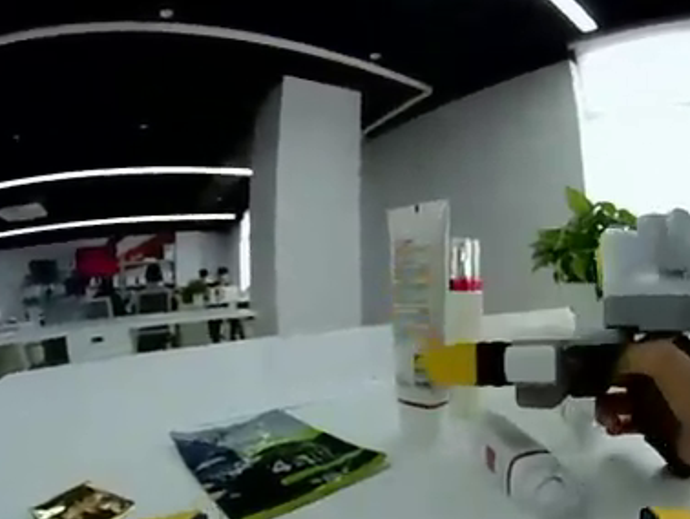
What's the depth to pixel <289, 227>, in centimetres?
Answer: It's about 280.1 centimetres away.
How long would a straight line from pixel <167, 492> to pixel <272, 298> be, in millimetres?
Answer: Around 2563 millimetres.
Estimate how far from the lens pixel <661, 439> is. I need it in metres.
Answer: Looks like 0.165 metres.
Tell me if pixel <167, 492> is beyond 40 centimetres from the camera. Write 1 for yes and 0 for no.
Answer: 0
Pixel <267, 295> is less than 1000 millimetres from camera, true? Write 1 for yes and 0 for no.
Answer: 0
